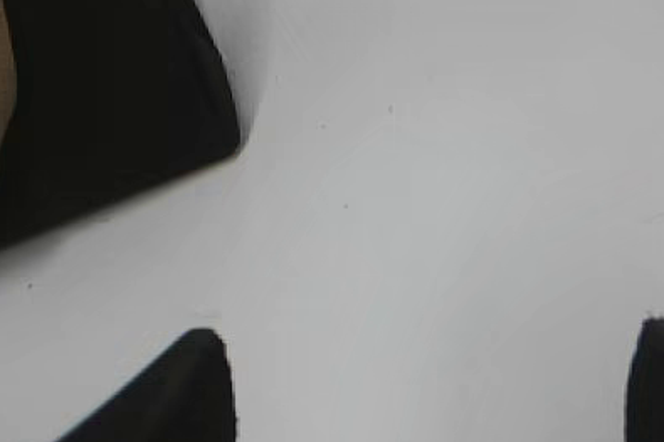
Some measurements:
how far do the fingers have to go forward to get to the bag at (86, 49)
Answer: 9.4 in
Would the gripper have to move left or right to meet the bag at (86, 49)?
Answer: Left
